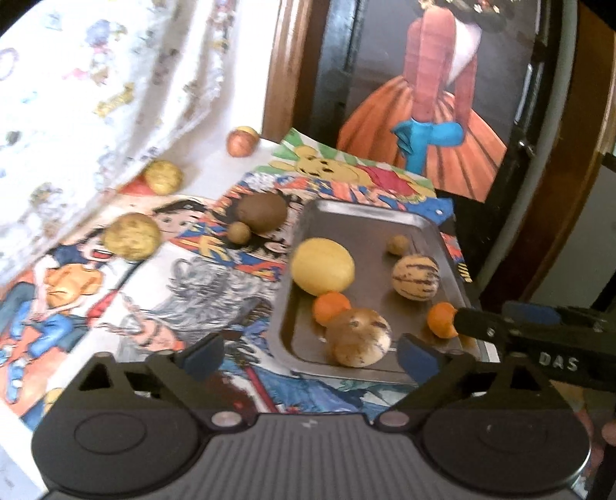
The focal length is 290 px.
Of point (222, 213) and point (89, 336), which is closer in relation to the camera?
point (89, 336)

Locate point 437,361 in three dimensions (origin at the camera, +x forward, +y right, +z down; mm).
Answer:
(97, 48, 36)

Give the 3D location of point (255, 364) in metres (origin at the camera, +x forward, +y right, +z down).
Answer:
(0.206, -0.041, 0.074)

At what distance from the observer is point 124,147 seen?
0.30 meters

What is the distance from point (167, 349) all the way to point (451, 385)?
0.671 ft

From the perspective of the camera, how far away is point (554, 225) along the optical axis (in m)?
0.64

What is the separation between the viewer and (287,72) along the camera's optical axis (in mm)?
558

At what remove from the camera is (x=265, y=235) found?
0.35 m

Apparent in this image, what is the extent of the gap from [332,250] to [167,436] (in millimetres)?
225

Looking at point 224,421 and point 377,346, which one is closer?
point 224,421

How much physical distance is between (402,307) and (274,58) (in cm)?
61.3

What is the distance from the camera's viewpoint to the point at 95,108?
21.7 cm

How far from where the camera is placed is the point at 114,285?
0.24 m

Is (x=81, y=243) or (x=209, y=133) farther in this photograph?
(x=209, y=133)

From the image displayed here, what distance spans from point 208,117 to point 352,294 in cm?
48.8

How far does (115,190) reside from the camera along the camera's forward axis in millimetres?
318

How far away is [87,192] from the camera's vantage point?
25.9 cm

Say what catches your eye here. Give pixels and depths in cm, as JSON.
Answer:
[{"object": "apple", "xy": [241, 142], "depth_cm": 55.5}, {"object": "metal tray", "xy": [370, 219], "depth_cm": 42.4}, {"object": "speckled tan fruit", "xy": [360, 337], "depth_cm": 20.4}, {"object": "striped melon", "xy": [415, 276], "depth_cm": 26.8}, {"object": "kiwi", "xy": [263, 212], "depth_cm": 33.6}, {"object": "yellow fruit", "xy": [322, 265], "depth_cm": 25.7}]
